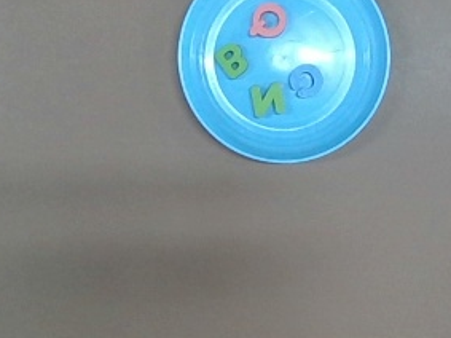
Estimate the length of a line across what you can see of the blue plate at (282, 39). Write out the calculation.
True size ≈ 19.6 cm
Edges: (179, 56), (389, 56)
Apparent size = 389 - 179 = 210 px
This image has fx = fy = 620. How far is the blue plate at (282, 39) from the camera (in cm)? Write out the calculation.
Depth = focal length * true size / apparent size = 620 * 19.6 / 210 = 57.9 cm
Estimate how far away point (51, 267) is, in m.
0.611
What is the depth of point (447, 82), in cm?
59.9
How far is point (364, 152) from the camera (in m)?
0.603
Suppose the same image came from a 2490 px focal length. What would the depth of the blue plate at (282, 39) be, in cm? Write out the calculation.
Depth = focal length * true size / apparent size = 2490 * 19.6 / 210 = 232.4 cm
